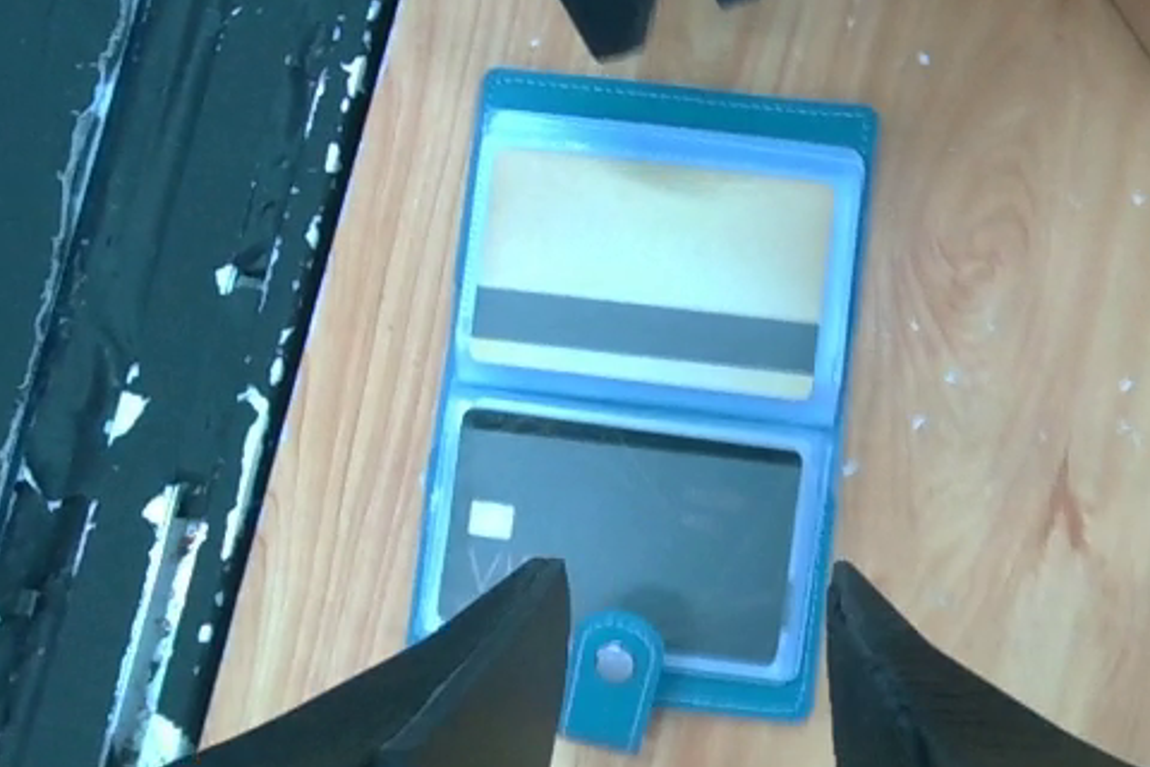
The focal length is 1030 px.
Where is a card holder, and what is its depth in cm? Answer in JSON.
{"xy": [664, 212], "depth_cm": 25.5}
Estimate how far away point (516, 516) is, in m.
0.256
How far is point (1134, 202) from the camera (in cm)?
26.7
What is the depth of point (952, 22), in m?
0.270
